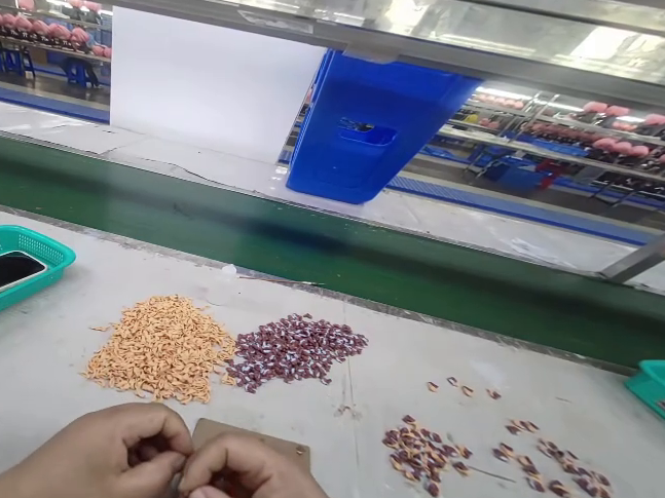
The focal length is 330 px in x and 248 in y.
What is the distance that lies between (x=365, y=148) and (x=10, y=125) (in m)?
1.080

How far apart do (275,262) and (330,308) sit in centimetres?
14.8

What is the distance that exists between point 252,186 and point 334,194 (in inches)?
9.99

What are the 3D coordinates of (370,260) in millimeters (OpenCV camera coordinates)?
(73, 31, 774)

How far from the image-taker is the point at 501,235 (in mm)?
1279

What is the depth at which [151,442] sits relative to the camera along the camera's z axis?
0.214m

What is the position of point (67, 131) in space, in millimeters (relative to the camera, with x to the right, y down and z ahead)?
(-841, -521, 847)

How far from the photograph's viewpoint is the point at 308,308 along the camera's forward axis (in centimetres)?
53.7

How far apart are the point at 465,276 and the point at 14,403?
2.815ft

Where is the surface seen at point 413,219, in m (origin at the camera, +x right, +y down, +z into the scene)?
(0.222, -0.118, 1.115)

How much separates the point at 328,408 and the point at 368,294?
0.934 ft

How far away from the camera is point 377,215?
1.059 m

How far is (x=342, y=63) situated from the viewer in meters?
0.776

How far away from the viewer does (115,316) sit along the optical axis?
36.2 centimetres

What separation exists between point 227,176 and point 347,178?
1.137 feet

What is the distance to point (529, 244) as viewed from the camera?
1.274m

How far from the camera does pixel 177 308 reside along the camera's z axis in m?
0.396

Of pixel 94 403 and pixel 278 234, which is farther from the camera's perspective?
pixel 278 234

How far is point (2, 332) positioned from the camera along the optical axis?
28.0 cm
